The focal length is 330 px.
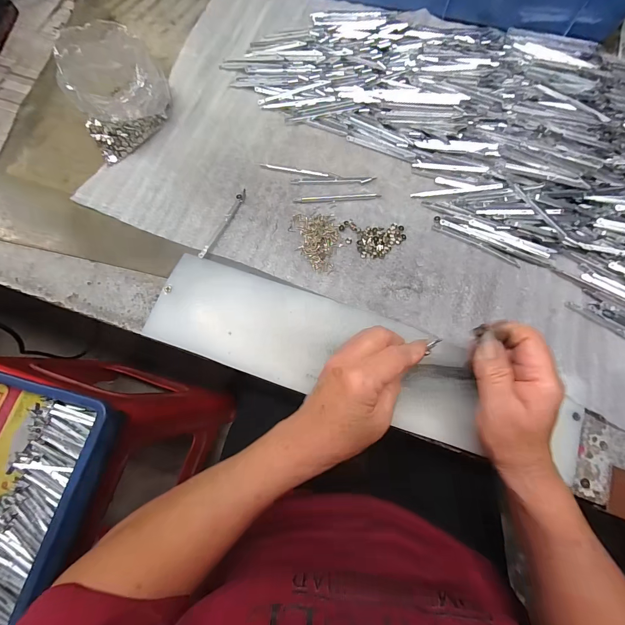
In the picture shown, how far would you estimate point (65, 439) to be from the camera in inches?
17.01

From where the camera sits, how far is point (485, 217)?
0.34m

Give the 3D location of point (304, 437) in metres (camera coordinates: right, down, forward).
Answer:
(-0.006, 0.089, 0.239)

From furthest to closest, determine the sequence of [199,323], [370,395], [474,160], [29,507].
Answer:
[29,507] → [474,160] → [199,323] → [370,395]

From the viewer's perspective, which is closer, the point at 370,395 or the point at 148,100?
the point at 370,395

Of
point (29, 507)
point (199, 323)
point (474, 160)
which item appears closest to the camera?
point (199, 323)

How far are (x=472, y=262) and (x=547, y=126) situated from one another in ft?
0.51

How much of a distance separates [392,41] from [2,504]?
0.73 meters

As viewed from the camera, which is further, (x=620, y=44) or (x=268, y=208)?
(x=620, y=44)

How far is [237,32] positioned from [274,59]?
0.284ft

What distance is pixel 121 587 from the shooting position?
0.21m

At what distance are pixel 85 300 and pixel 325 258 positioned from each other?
0.816 feet

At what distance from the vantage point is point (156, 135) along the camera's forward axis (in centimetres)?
38.6

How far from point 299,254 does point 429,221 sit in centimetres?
14.3

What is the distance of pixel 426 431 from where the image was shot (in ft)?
0.98

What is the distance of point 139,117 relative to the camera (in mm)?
368

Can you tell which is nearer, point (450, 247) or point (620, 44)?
point (450, 247)

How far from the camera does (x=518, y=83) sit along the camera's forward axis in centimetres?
36.4

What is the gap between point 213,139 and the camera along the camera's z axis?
0.39 metres

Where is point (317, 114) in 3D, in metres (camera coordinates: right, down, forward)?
(0.006, -0.232, 0.392)

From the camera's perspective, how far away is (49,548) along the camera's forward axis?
364mm

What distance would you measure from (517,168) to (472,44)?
0.575 feet

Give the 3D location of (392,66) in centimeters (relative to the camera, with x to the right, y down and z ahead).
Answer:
(9.4, -29.1, 39.5)
